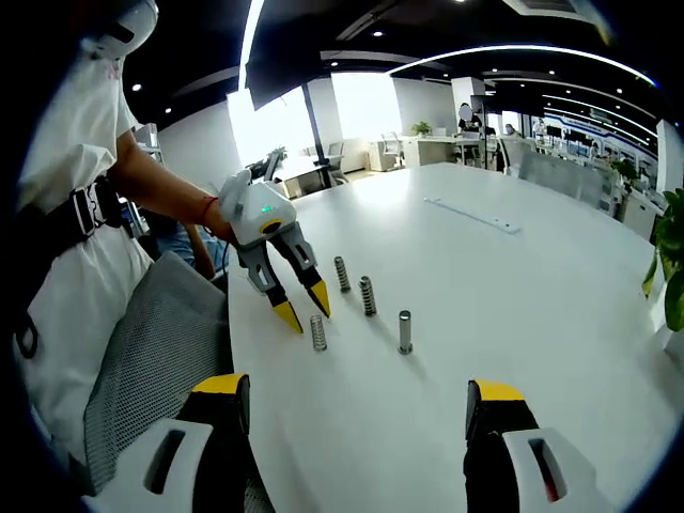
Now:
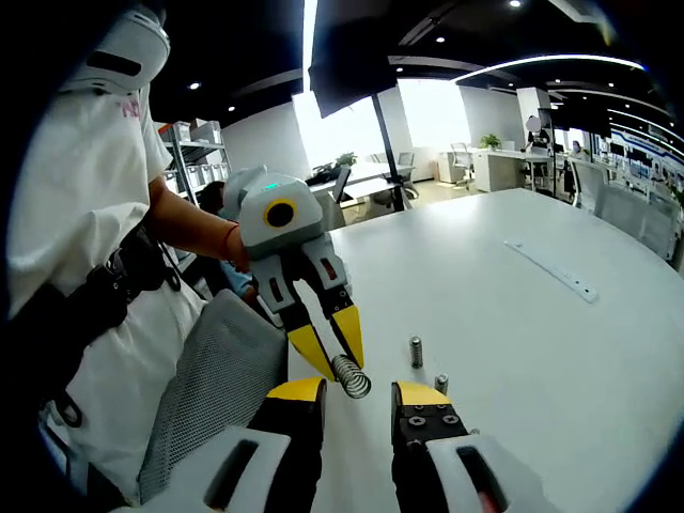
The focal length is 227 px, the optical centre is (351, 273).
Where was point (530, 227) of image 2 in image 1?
[454, 188]
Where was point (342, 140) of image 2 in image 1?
[274, 135]
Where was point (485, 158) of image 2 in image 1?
[415, 145]
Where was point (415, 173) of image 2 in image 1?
[345, 163]
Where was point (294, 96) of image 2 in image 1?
[229, 95]
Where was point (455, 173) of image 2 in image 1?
[386, 161]
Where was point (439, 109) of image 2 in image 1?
[371, 101]
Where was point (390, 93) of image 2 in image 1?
[323, 86]
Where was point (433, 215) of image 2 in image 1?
[362, 187]
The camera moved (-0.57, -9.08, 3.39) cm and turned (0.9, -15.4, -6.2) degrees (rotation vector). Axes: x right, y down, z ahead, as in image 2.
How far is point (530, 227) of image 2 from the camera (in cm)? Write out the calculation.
In image 1: (454, 188)
Lens distortion: too large to triangulate
Estimated depth ≈ 54.2 cm
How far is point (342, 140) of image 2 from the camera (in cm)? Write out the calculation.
In image 1: (274, 135)
Lens distortion: too large to triangulate
Estimated depth ≈ 373.1 cm
